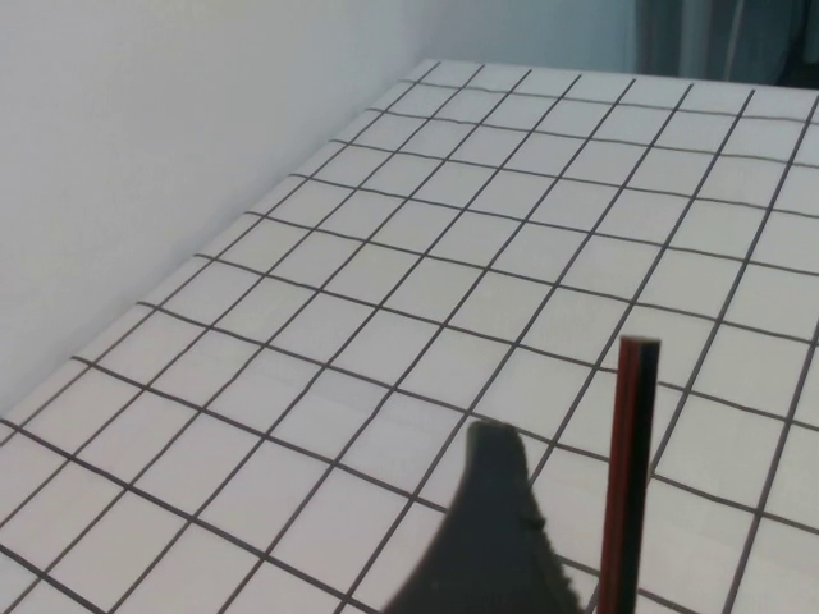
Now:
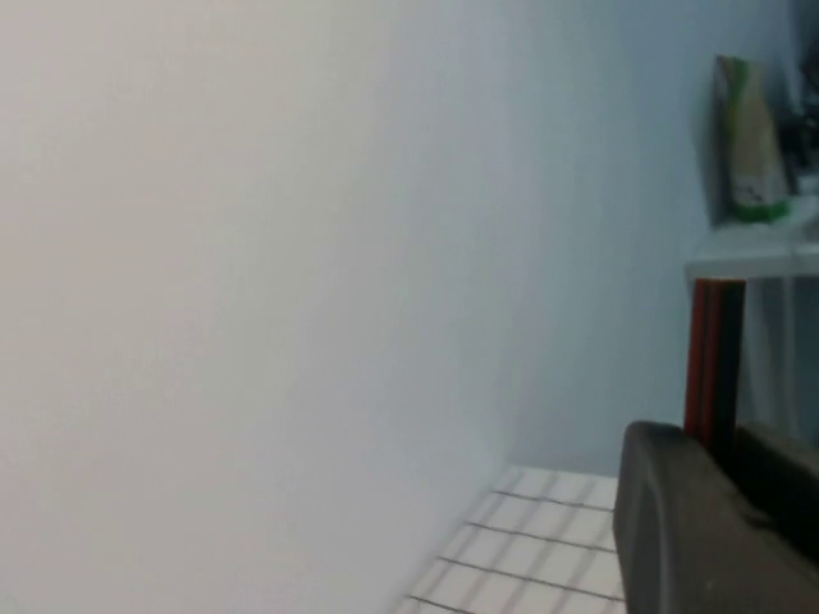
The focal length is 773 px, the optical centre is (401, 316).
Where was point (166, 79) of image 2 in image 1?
out of view
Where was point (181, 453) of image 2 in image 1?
out of view
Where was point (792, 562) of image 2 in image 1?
on the gripper
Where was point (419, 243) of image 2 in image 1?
out of view
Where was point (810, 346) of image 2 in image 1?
[753, 19]
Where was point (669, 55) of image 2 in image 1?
out of view
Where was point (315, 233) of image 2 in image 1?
out of view
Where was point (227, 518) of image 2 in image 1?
out of view
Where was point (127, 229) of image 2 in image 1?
out of view
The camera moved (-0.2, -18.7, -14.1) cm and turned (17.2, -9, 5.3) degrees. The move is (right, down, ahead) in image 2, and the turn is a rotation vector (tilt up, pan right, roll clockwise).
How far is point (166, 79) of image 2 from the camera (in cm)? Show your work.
Match in image 1: out of view, so can't triangulate
Depth by eye ≈ 47.9 cm
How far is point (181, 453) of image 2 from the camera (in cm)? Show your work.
Match in image 1: out of view, so can't triangulate
Depth by eye ≈ 49.4 cm
